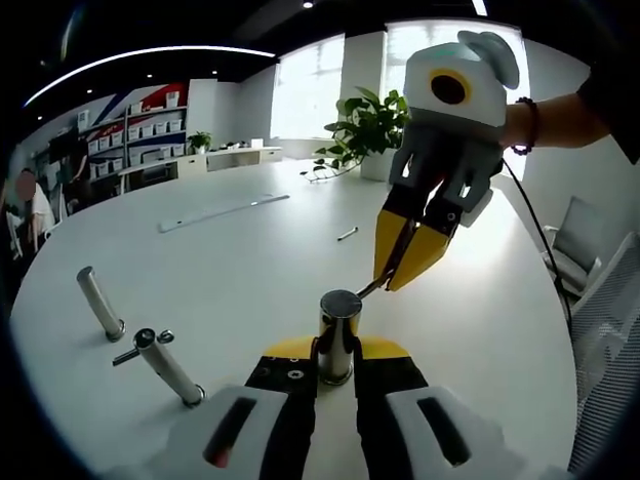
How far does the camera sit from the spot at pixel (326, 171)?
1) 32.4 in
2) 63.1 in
1)
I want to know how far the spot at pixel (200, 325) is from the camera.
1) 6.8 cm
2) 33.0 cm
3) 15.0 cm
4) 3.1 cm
3)
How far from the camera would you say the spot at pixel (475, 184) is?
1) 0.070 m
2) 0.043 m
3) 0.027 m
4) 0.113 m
4)
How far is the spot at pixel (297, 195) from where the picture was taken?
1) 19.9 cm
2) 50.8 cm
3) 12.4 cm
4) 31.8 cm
2)
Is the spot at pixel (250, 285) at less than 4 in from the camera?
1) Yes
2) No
2)
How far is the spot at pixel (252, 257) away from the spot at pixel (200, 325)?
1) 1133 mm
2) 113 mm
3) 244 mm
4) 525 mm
2)
